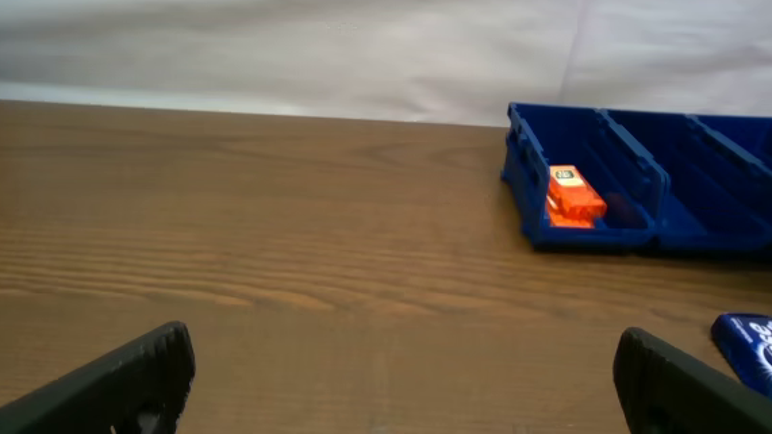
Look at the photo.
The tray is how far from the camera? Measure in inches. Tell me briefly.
Estimated at 14.4 in.
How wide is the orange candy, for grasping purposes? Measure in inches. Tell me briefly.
I'd put it at 1.8 in.
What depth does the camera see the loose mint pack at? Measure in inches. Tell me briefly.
It's about 10.7 in away.
